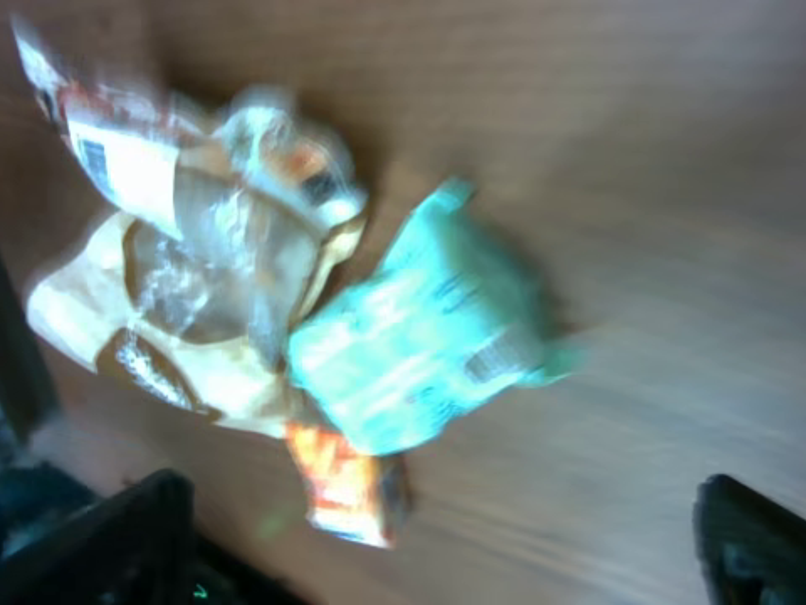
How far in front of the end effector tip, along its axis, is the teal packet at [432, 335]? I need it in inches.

The forward distance from the fingertips along the tool axis to the teal packet at [432, 335] is 4.4 in.

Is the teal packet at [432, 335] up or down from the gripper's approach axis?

For pointing at the teal packet at [432, 335], the required vertical shift in the gripper's frame is down.

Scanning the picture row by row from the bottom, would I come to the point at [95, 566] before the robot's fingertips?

Yes.

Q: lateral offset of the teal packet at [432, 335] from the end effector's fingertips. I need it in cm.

The lateral offset of the teal packet at [432, 335] from the gripper fingertips is 1.1 cm to the left.

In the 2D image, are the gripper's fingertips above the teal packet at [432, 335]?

No.

